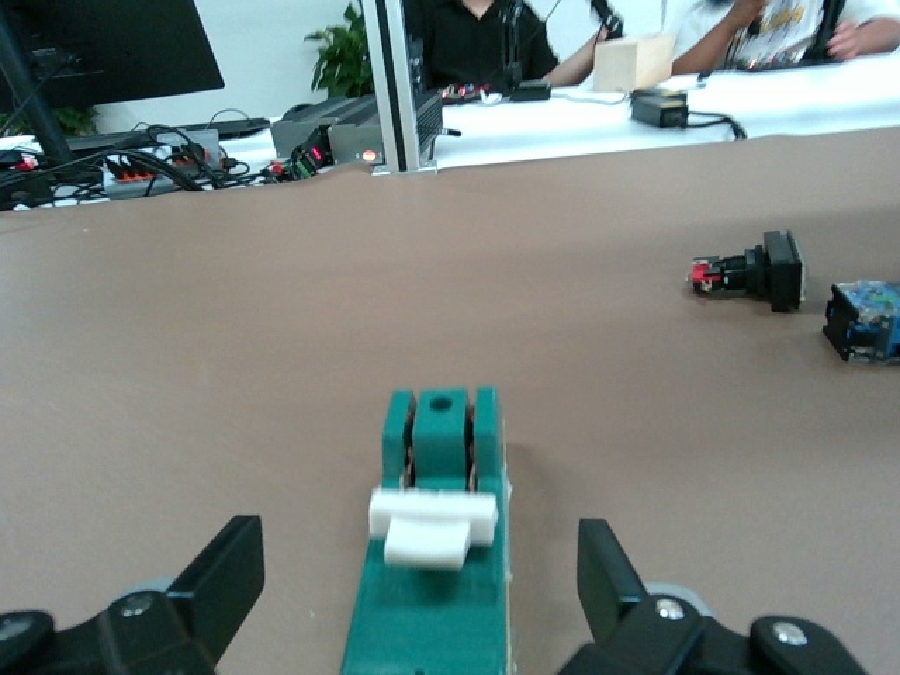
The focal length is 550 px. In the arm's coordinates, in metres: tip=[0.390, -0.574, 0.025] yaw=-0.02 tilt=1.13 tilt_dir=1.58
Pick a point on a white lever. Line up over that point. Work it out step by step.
White lever: at (433, 523)
Spot straight below the gripper: (420, 549)
Offset right in the image ~ 0.005 m
Offset up in the image ~ 0.003 m
Image right, in the arm's axes = (cos(yaw), sin(yaw)) = (cos(-0.02), sin(-0.02)) = (1.000, -0.020)
Image up, in the arm's axes = (-sin(yaw), cos(yaw)) = (0.020, 1.000)
Move = offset right * image right + offset up * image up = 0.005 * (1.000, -0.020) + 0.003 * (0.020, 1.000) = (0.005, 0.003) m
Goal = tip + move = (0.390, -0.574) + (0.005, 0.003) = (0.395, -0.571) m
Length of the move = sqrt(0.005**2 + 0.003**2) = 0.006 m
Lined up before the move (within 0.02 m)? 0.006 < 0.02, so yes
